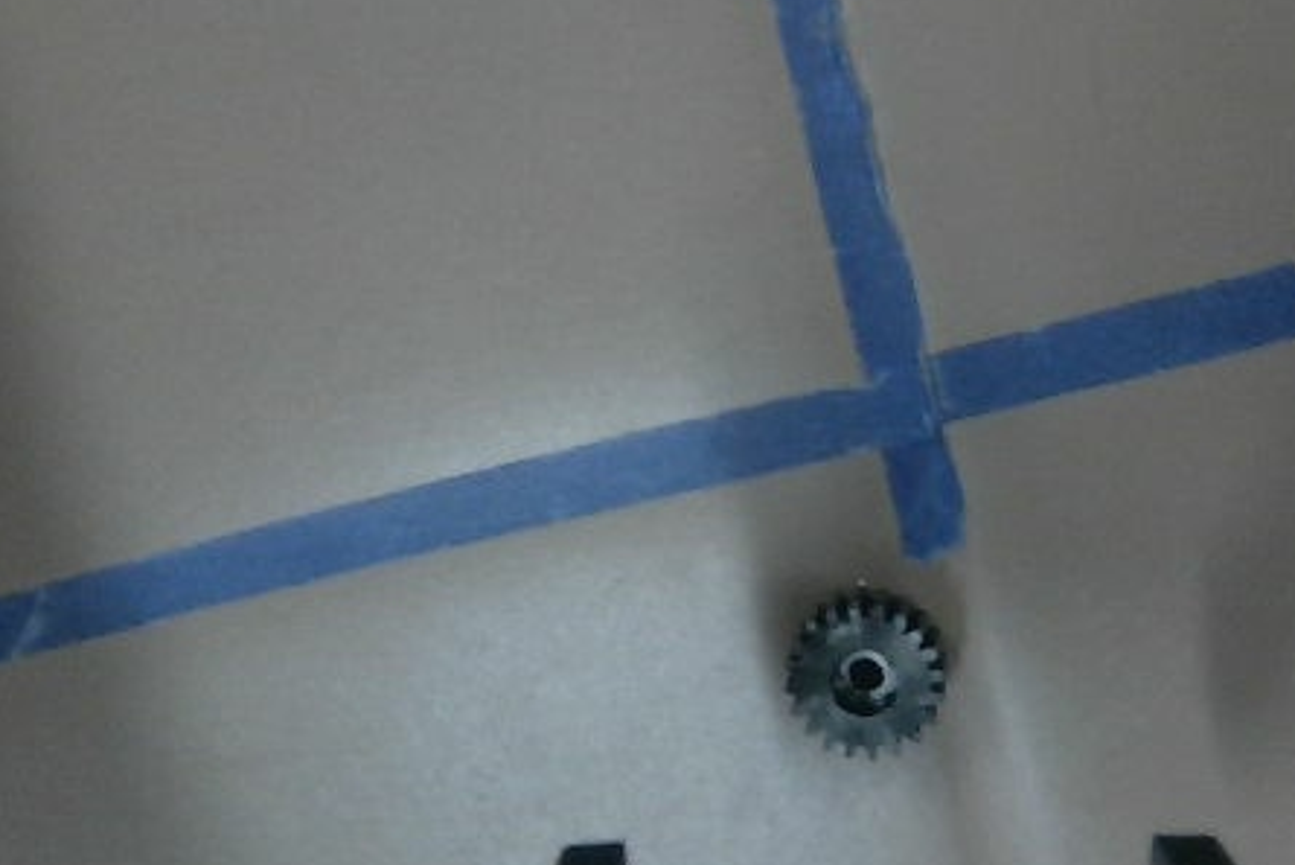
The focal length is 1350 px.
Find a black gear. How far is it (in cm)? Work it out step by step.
Location: (868, 674)
Edge pixels: (867, 589), (867, 752)
Apparent size = 752 - 589 = 163 px
Actual size ≈ 2.3 cm
Depth = focal length · actual size / apparent size = 1350 · 2.3 / 163 = 19.0 cm
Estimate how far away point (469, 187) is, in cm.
19.5
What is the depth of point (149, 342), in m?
0.204
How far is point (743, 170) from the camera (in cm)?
19.0
